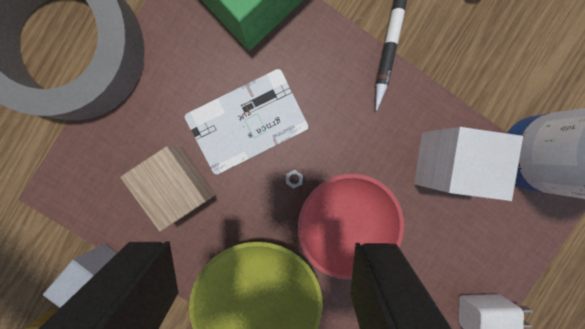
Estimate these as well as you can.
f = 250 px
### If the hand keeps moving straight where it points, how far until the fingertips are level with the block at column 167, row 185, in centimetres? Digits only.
8.7

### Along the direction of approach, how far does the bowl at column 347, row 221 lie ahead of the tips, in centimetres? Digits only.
10.7

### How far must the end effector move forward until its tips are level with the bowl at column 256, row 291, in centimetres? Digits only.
8.8

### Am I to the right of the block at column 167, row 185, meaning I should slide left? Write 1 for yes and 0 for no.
1

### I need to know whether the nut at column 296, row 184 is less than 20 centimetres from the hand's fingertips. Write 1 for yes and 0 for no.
1

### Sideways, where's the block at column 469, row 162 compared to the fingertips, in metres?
right: 0.128

